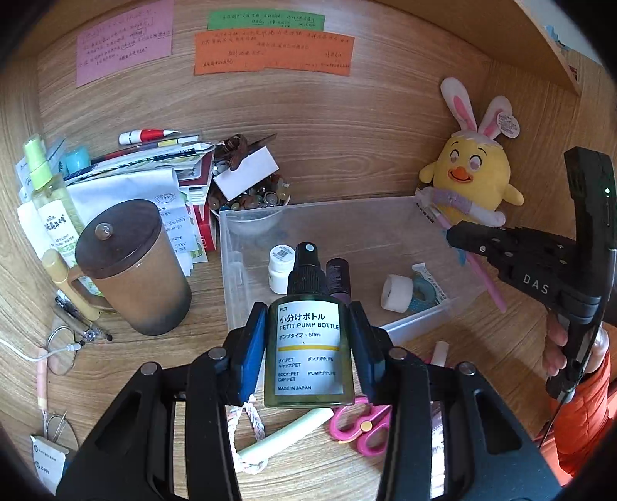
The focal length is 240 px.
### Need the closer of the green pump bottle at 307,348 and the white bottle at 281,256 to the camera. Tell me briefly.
The green pump bottle is in front.

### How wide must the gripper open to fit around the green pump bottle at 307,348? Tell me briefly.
The green pump bottle at 307,348: about 0.035 metres.

